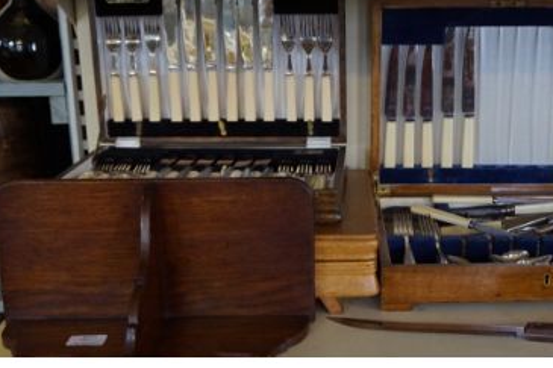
Q: The bone handled fork at pixel (326, 71) — real length?
A: 17 centimetres.
Q: Estimate how far the knife with wooden handle at pixel (517, 332) lies from the bone handled fork at pixel (326, 71) in the physical scene.
A: 54 centimetres.
Q: Find the distance between the bone handled fork at pixel (326, 71) and the camera.
A: 166 centimetres.
